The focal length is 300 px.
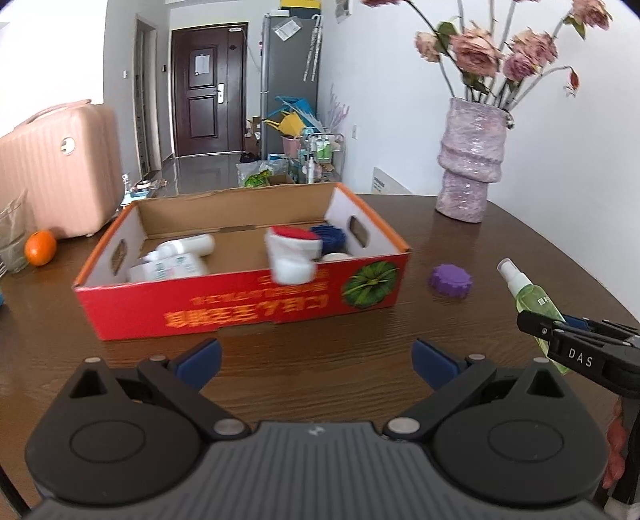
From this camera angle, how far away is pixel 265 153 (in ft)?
9.618

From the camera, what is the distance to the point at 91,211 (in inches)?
15.70

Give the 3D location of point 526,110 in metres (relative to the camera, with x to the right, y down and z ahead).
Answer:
(0.508, -0.380, 0.522)

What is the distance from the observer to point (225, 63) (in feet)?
11.750

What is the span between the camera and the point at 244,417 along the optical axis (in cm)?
20.5

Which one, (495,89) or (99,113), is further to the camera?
(495,89)

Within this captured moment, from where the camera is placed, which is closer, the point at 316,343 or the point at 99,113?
the point at 316,343

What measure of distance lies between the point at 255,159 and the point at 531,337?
3.710 meters

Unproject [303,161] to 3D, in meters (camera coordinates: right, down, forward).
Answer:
(-0.107, -0.792, 2.152)

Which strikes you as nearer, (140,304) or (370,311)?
(140,304)

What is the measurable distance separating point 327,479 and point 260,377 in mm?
209

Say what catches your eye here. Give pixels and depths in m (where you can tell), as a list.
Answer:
- blue lid [330, 236]: 0.420 m
- round table [300, 344]: 0.274 m
- purple lid [450, 280]: 0.345 m
- red cardboard box [240, 312]: 0.271 m
- pink suitcase [56, 172]
- glass [12, 236]

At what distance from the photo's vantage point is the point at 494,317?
0.313m

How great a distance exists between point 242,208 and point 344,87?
6.159 feet

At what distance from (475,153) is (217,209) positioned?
46.0 centimetres

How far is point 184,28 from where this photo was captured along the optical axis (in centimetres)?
306.8

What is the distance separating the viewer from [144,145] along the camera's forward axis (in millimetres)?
3068

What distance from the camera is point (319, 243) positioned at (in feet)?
1.049
